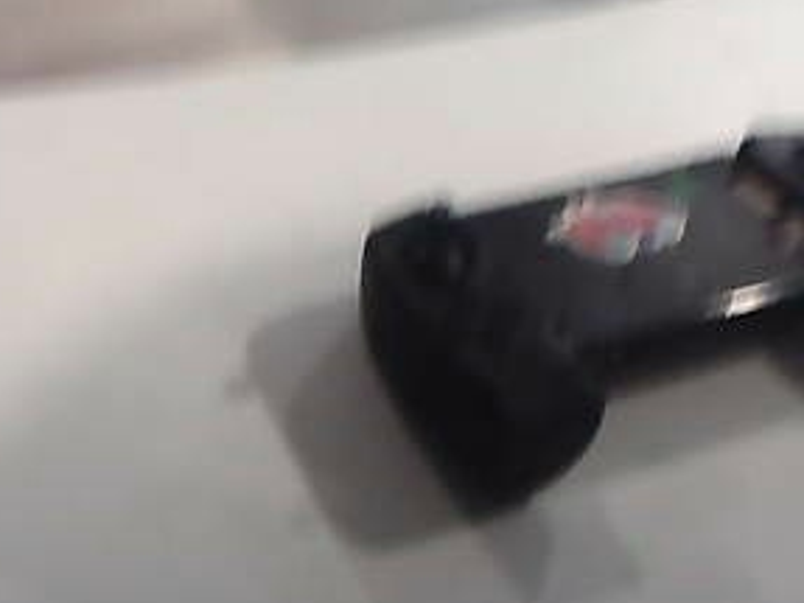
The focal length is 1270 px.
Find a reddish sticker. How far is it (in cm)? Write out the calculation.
Pixel: (600, 225)
Endpoints: (550, 227), (684, 227)
Apparent span = 684 - 550 = 134 px
True span ≈ 5.0 cm
Distance = focal length · true span / apparent span = 1270 · 5.0 / 134 = 47.4 cm
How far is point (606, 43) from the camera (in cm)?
63.4
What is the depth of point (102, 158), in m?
0.535
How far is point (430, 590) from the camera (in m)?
0.369
